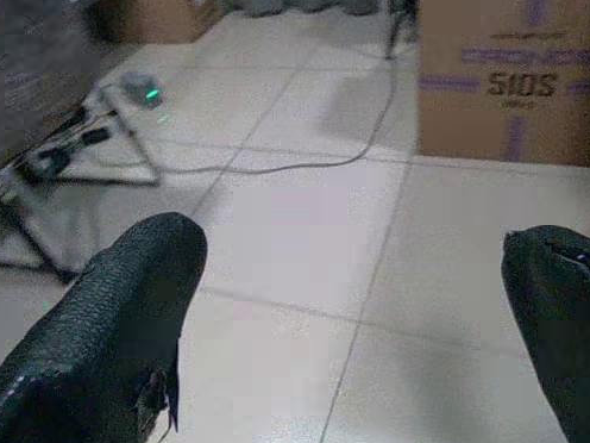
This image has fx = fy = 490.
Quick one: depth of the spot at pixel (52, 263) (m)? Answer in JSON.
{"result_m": 1.131}
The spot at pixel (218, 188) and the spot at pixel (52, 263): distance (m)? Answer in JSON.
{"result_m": 0.436}
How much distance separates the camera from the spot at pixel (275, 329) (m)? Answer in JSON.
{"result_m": 0.979}
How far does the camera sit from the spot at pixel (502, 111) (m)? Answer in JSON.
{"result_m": 1.086}
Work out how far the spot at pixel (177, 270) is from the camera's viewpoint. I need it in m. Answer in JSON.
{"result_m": 0.084}
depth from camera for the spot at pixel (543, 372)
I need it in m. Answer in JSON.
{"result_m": 0.095}
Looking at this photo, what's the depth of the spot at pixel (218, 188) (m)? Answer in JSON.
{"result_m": 1.315}
